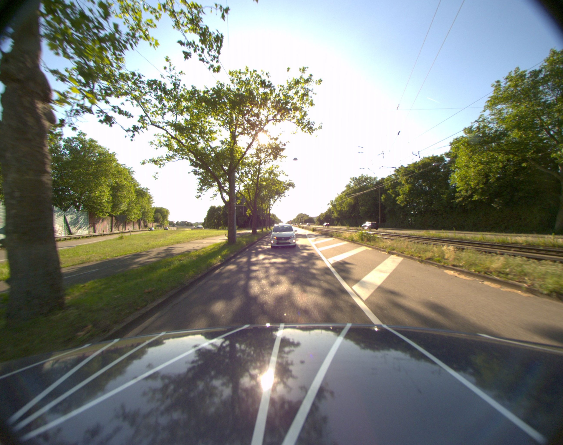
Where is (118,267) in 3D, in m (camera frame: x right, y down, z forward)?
(-7.30, 1.92, 8.81)

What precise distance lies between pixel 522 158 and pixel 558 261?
76.4ft

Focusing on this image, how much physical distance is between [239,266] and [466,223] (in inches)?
1463

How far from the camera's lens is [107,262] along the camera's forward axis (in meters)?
10.1

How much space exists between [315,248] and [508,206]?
94.7 feet

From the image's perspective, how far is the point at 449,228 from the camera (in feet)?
109

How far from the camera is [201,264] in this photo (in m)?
7.56

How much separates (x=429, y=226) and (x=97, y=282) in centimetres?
4603

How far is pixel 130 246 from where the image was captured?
17.4 metres

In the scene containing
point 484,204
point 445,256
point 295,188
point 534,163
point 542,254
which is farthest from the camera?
point 295,188

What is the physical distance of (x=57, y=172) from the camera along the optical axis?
31004 mm

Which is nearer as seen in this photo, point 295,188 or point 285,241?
point 285,241

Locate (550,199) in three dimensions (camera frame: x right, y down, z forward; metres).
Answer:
(28.74, -2.69, 21.18)

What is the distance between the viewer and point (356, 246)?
504 inches

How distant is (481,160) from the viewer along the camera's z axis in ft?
74.1

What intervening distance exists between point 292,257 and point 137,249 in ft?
38.6

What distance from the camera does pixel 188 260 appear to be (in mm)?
9691

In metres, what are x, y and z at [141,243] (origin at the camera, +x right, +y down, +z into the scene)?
(-14.07, 1.88, 19.69)

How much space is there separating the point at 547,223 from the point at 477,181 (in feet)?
27.6

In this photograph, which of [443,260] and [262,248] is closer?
[443,260]

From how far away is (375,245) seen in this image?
37.4 ft

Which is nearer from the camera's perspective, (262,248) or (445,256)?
(445,256)

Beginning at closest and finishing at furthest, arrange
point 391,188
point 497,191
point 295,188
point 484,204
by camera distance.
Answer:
point 497,191, point 484,204, point 295,188, point 391,188
